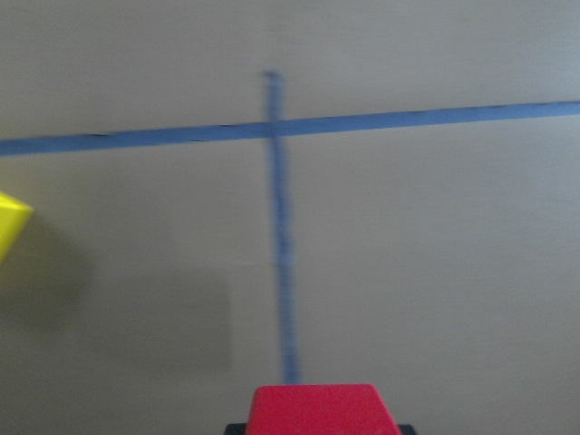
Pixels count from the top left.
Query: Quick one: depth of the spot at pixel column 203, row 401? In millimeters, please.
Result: 246 millimetres
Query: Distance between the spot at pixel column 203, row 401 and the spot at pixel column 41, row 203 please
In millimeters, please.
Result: 147 millimetres
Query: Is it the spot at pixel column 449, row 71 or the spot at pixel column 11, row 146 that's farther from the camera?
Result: The spot at pixel column 449, row 71
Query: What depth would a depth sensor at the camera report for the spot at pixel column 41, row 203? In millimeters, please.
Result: 237 millimetres
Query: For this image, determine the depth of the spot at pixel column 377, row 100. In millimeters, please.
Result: 272 millimetres
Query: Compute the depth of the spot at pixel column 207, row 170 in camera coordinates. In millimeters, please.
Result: 253 millimetres
